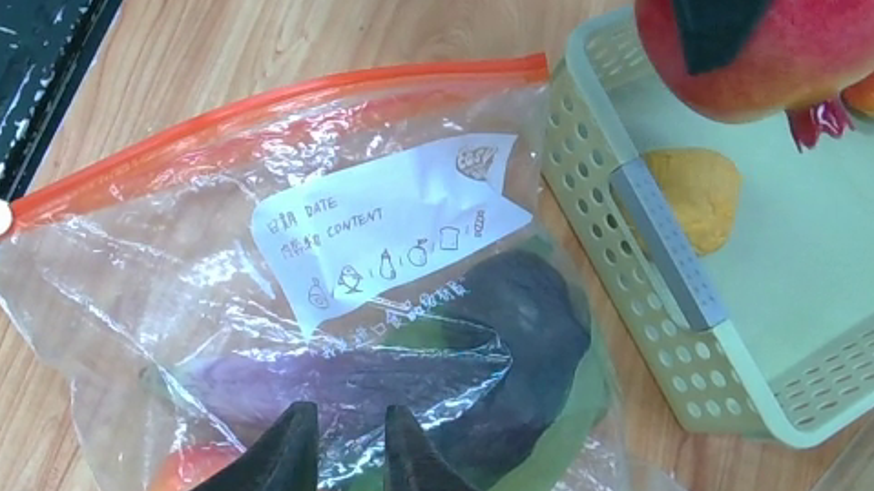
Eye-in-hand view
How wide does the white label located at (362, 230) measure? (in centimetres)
5.0

